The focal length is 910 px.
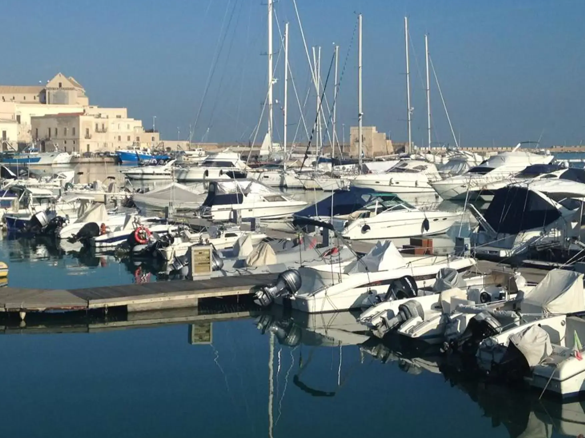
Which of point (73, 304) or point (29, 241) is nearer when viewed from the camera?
point (73, 304)

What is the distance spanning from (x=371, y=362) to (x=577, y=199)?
14.7 metres

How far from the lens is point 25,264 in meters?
27.1

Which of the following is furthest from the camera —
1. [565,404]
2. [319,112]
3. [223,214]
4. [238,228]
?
[319,112]

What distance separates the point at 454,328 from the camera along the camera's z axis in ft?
51.3

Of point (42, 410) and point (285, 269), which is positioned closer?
point (42, 410)

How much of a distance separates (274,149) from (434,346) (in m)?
42.4

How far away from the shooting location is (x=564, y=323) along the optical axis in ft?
48.3

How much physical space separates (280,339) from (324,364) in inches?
77.5

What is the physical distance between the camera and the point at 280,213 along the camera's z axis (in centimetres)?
3575

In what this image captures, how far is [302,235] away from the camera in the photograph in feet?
84.0

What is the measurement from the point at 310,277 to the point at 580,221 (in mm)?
7751

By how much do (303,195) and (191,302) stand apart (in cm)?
2373

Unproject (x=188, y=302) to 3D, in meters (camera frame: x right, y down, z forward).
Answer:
(-2.24, 1.78, 19.65)

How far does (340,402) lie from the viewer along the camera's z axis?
13.9m

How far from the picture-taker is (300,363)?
16.2 meters

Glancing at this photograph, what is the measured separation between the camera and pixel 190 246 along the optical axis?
23066mm

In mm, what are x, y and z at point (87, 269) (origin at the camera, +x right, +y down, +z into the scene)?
(-5816, 1439, 25838)

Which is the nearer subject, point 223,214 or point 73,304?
point 73,304

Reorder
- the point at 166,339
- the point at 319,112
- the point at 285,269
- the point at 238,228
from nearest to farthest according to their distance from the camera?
the point at 166,339
the point at 285,269
the point at 238,228
the point at 319,112

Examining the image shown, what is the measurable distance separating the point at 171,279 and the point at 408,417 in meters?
11.8

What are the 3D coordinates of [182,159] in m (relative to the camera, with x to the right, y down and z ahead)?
(-8.84, -4.76, 72.86)

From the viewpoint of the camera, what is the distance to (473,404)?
13.6 meters
